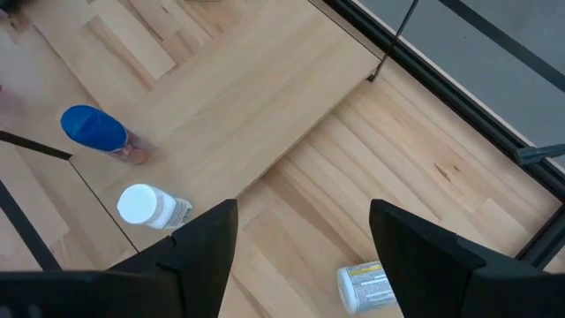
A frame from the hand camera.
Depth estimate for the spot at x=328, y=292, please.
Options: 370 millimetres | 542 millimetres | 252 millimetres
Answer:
370 millimetres
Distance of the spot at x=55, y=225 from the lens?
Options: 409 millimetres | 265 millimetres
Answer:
409 millimetres
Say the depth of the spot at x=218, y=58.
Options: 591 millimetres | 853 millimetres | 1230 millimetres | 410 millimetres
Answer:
410 millimetres
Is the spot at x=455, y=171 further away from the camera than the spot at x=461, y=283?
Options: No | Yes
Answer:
Yes
